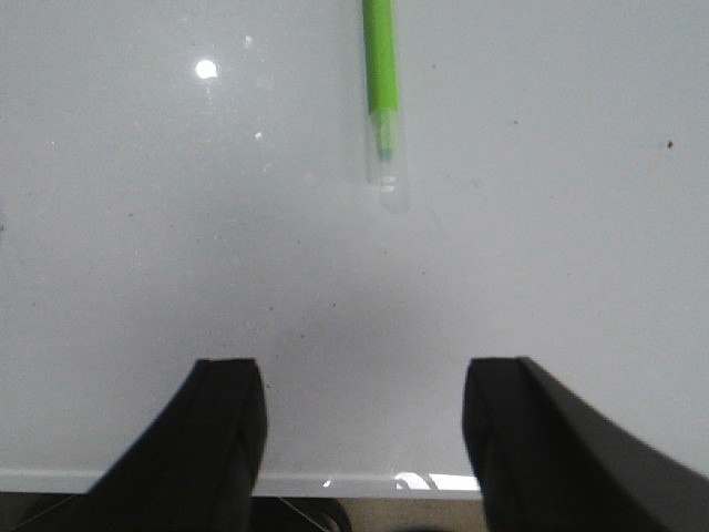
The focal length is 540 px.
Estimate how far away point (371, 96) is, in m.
0.290
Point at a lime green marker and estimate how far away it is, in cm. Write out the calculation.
Position in the image: (382, 88)
Opposite edges: (368, 96), (397, 95)
Size in the image = √((397 - 368)² + (96 - 95)²) = 29 px
Physical size ≈ 1.6 cm
Depth = focal length · physical size / size in the image = 540 · 1.6 / 29 = 29.8 cm
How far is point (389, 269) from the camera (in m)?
0.274
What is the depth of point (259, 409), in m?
0.106
